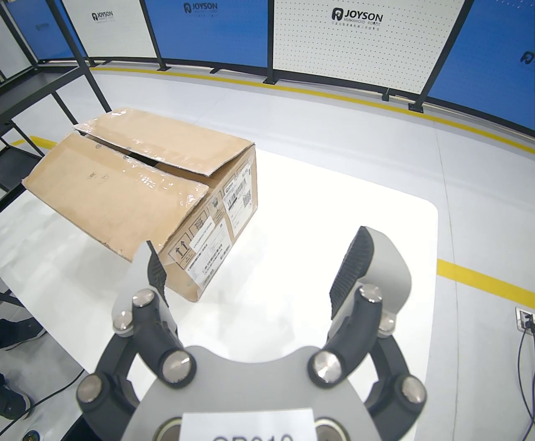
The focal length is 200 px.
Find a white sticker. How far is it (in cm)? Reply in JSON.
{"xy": [294, 424], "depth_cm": 4.5}
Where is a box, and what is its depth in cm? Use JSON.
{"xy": [175, 184], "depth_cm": 27.2}
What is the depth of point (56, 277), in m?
0.365
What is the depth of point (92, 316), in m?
0.327
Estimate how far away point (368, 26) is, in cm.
155.9
